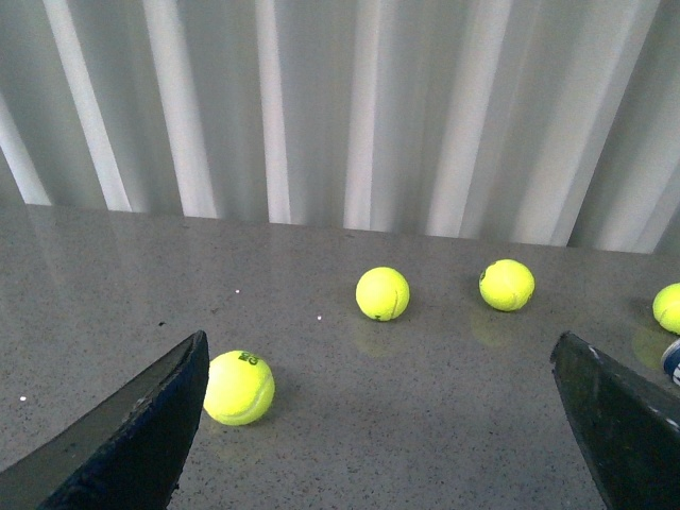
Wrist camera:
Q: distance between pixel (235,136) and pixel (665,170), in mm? 675 millimetres
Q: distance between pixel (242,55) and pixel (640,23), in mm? 539 millimetres
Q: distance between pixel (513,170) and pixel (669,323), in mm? 308 millimetres
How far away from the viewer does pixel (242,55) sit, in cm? 62.3 centimetres
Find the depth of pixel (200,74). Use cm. 62.5 centimetres
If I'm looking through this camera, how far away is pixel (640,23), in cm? 54.7 centimetres
